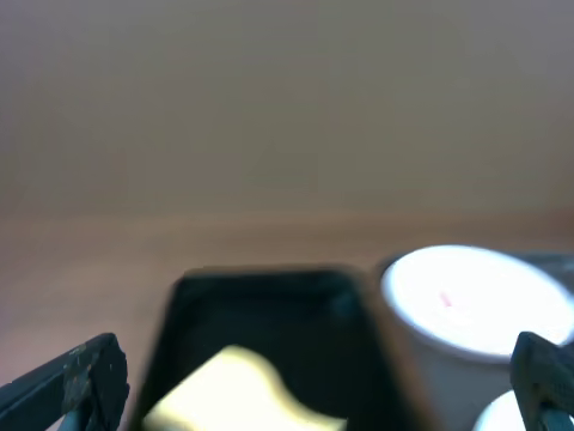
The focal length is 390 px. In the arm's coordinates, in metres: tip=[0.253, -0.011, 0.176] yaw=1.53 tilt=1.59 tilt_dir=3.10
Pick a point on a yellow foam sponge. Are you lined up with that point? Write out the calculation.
Yellow foam sponge: at (231, 396)
Going straight down, the gripper lands: below the picture
Offset right in the picture ≈ -0.053 m
Offset up in the picture ≈ 0.115 m
Picture right, in the arm's axes = (cos(yaw), sin(yaw)) = (cos(1.53), sin(1.53)) = (0.041, 0.999)
Picture up, in the arm's axes = (-sin(yaw), cos(yaw)) = (-0.999, 0.041)
Move = offset right × picture right + offset up × picture up = -0.053 × (0.041, 0.999) + 0.115 × (-0.999, 0.041) = (-0.117, -0.048) m
Goal = tip + move = (0.253, -0.011) + (-0.117, -0.048) = (0.136, -0.059) m
Distance to move = √((-0.117)² + (-0.048)²) = 0.126 m
Lined up (within 0.02 m)? 0.126 ≥ 0.02, so no
